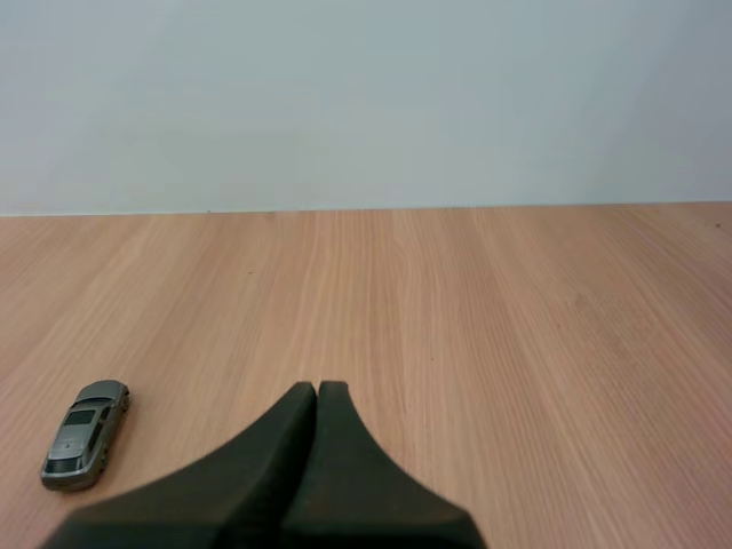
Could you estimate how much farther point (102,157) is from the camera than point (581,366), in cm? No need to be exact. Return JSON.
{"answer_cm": 16}
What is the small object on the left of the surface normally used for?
It is a toy car, normally used for play or display.
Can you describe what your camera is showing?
A small grey toy car sits on the left of a wood-grain surface in front of a plain pale wall, with dark gripper fingers at the bottom of the view.
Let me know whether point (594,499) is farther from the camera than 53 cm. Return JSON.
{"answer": false}
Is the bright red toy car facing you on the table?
The toy car is grey, not red.
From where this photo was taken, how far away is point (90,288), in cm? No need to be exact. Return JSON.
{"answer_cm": 38}
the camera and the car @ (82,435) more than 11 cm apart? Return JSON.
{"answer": true}
